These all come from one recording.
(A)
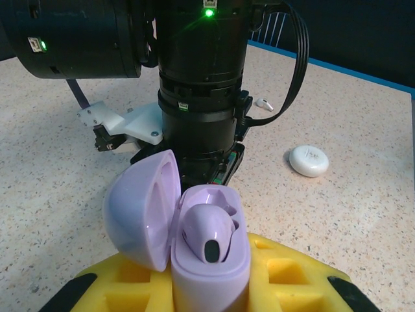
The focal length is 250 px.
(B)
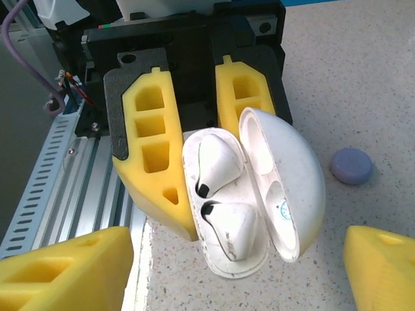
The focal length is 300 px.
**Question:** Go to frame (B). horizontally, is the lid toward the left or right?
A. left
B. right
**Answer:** B. right

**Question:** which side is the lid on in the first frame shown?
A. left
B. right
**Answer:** A. left

